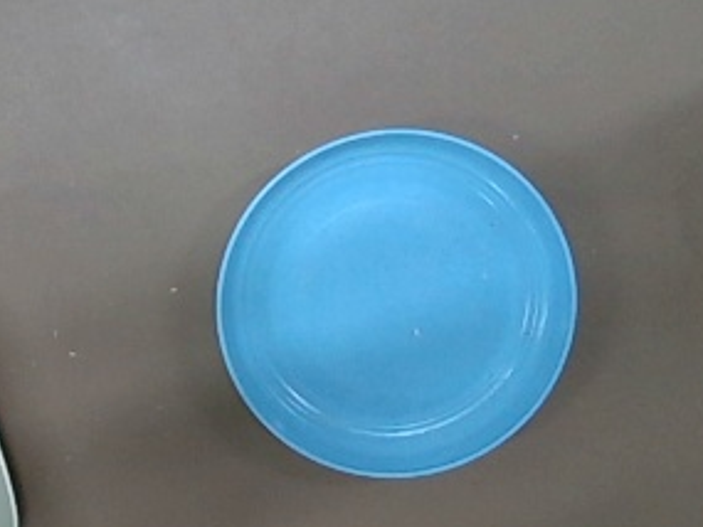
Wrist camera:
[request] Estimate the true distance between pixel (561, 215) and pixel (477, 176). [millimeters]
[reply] About 58 mm.
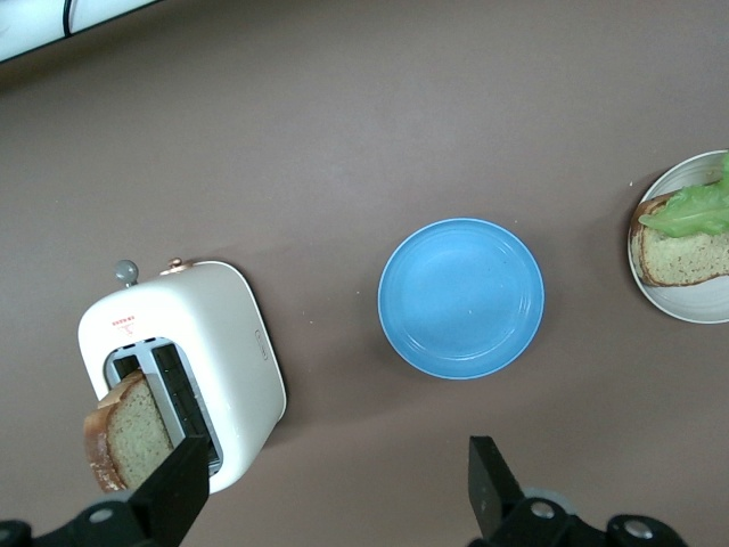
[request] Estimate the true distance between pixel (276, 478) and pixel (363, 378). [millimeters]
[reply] About 194 mm.
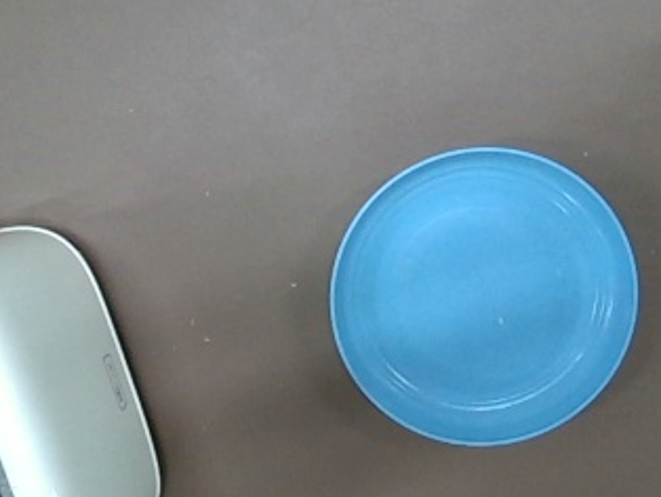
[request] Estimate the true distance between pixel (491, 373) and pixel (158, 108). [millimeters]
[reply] About 288 mm.
